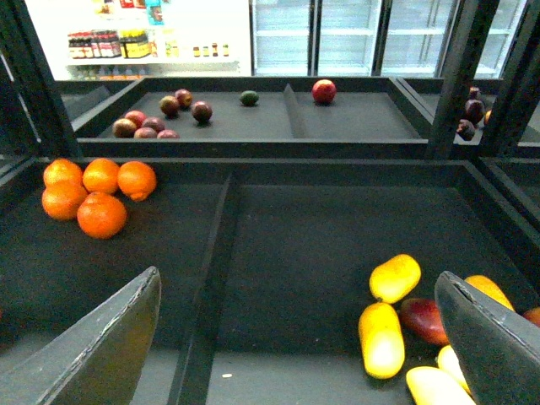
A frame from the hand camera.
the mangoes at (381,339) camera distance (millimeters): 482
left or right the mangoes at (381,339): right
Gripper-view vertical move to the mangoes at (381,339): down
